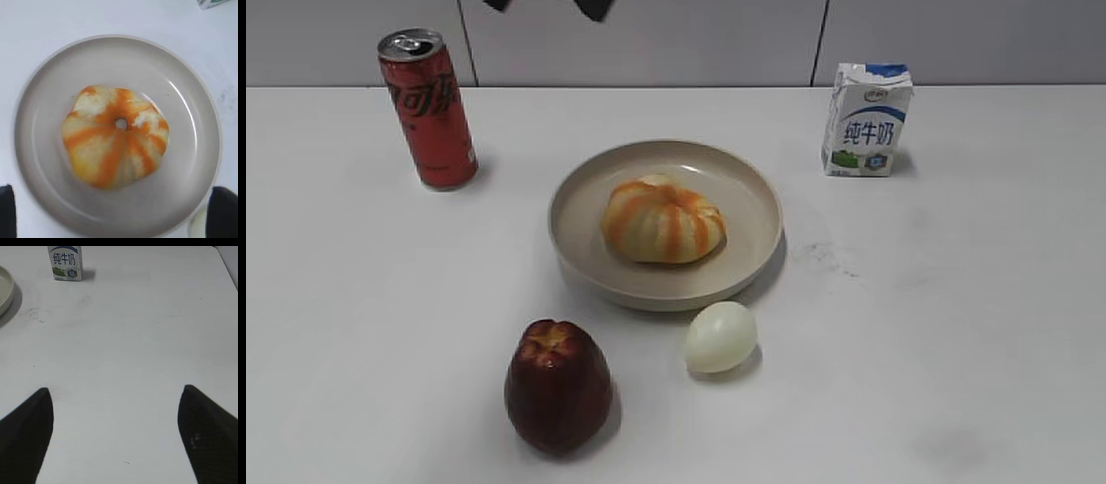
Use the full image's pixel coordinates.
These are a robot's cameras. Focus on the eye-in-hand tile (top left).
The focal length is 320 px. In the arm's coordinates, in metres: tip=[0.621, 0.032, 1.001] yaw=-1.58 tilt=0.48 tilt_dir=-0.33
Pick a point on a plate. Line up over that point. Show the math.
Plate: pixel (196, 167)
Where the gripper would land: (73, 177)
Gap right in the picture ≈ 0.130 m
Gap up in the picture ≈ 0.011 m
Picture right, in the arm's axes = (cos(yaw), sin(yaw)) = (cos(-1.58), sin(-1.58)) = (-0.009, -1.000)
Picture up, in the arm's axes = (-sin(yaw), cos(yaw)) = (1.000, -0.009)
Move = gap right × picture right + gap up × picture up = 0.130 × (-0.009, -1.000) + 0.011 × (1.000, -0.009) = (0.010, -0.130) m
New position = tip + move = (0.621, 0.032) + (0.010, -0.130) = (0.631, -0.098) m
Length of the move = √(0.010² + (-0.130)²) = 0.130 m
Lined up before moving (within 0.02 m)? 0.130 ≥ 0.02, so no
